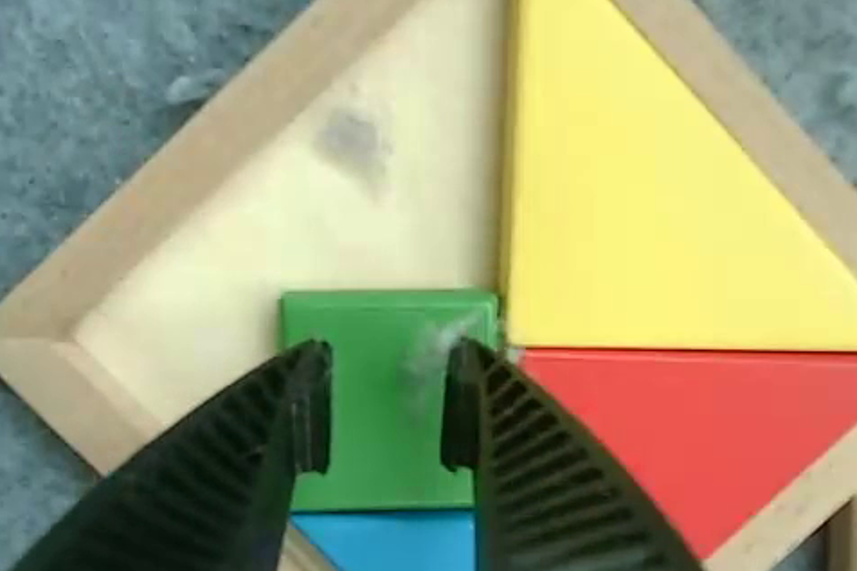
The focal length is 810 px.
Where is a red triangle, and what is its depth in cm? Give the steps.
Pixel: (676, 429)
Edges: (717, 548), (720, 354)
Apparent size = sqrt((720 - 717)^2 + (548 - 354)^2) = 194 px
Physical size ≈ 3.3 cm
Depth = focal length * physical size / apparent size = 810 * 3.3 / 194 = 13.8 cm
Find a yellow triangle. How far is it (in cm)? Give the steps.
Pixel: (638, 193)
Edges: (510, 315), (721, 127)
Apparent size = sqrt((721 - 510)^2 + (315 - 127)^2) = 283 px
Physical size ≈ 4.5 cm
Depth = focal length * physical size / apparent size = 810 * 4.5 / 283 = 12.9 cm
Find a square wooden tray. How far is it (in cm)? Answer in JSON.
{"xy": [242, 96], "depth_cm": 12.6}
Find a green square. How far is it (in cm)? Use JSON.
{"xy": [387, 339], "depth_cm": 13.1}
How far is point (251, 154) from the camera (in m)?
0.133
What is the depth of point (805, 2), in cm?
13.8
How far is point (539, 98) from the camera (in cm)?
12.8
